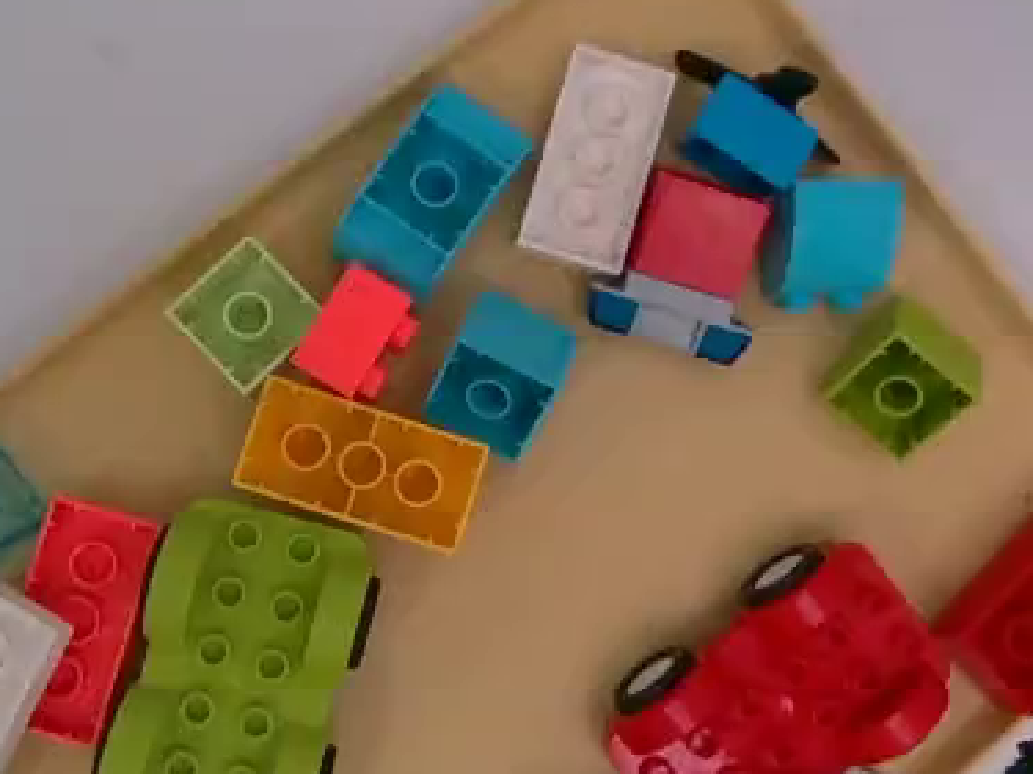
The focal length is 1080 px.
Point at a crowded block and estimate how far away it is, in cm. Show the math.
Pixel: (362, 466)
Edges: (249, 429), (477, 505)
Size in the image = √((477 − 249)² + (505 − 429)²) = 240 px
True size ≈ 6.6 cm
Depth = focal length × true size ÷ size in the image = 1080 × 6.6 ÷ 240 = 29.7 cm
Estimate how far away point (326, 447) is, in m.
0.297
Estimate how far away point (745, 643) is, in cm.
30.5
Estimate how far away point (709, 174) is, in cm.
32.8
